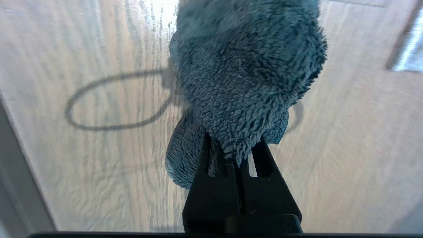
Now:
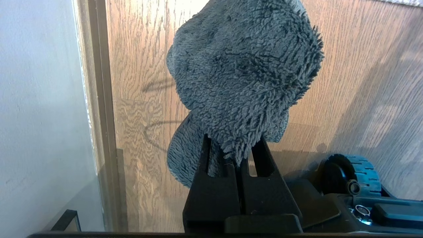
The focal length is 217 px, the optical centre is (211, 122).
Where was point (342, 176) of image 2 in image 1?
out of view
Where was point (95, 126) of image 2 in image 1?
out of view
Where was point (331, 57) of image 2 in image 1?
[390, 156]
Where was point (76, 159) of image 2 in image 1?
out of view
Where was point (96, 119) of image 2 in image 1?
out of view
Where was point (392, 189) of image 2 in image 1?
out of view
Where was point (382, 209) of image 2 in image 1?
out of view
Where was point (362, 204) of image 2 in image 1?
out of view
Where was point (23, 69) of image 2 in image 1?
out of view
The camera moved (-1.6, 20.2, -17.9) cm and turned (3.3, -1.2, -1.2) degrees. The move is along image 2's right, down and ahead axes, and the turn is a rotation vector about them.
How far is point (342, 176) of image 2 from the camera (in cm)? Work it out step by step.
Match in image 1: out of view, so can't triangulate
Estimated depth ~ 47.3 cm
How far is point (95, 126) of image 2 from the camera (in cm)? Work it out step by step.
Match in image 1: out of view, so can't triangulate
Estimated depth ~ 45.4 cm
